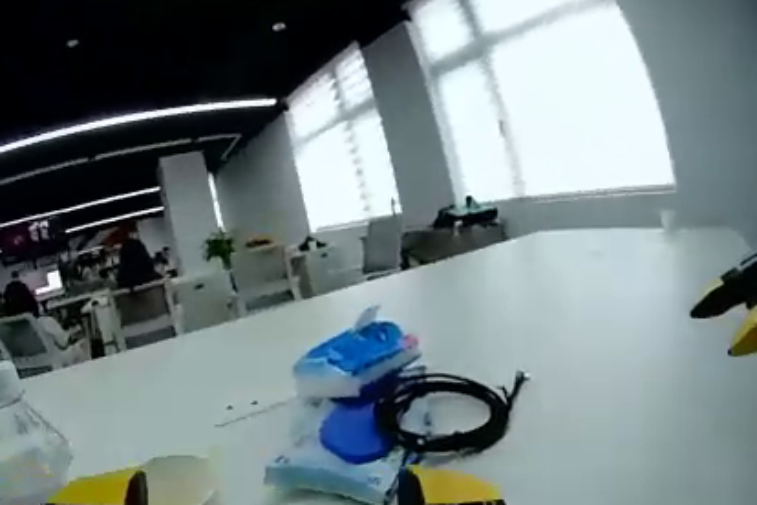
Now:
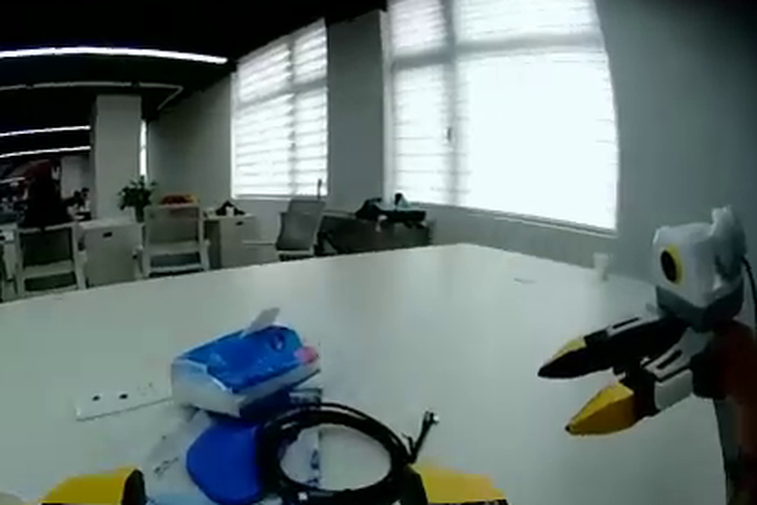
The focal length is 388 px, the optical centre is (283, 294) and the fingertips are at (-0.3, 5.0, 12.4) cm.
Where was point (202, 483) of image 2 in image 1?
[334, 448]
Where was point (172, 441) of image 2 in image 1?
[304, 424]
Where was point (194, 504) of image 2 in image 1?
[330, 463]
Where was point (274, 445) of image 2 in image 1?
[392, 412]
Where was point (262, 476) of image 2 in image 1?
[385, 436]
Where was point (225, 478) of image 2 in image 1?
[354, 441]
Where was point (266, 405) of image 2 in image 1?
[380, 384]
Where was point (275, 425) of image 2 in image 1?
[389, 400]
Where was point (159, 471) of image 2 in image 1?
[299, 444]
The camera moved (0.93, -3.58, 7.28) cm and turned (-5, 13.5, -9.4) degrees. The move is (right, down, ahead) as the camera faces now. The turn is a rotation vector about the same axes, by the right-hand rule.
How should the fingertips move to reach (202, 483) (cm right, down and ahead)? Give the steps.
Match in image 1: (334, 448)
Lens distortion: too large to triangulate
Depth by eye ≈ 26.7 cm
Right of the camera ≈ -6.2 cm
Down from the camera ≈ 14.5 cm
Offset = (right, down, depth) − fingertips = (-6.2, 14.5, 26.7) − (-0.3, 5.0, 12.4) = (-5.9, 9.5, 14.3) cm
Between the fingers? no
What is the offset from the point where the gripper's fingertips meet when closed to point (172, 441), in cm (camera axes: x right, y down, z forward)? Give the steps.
Match in image 1: (304, 424)
Lens distortion: too large to triangulate
Depth by eye ≈ 31.3 cm
Right of the camera ≈ -9.7 cm
Down from the camera ≈ 12.9 cm
Offset = (right, down, depth) − fingertips = (-9.7, 12.9, 31.3) − (-0.3, 5.0, 12.4) = (-9.4, 7.9, 18.9) cm
Between the fingers? no
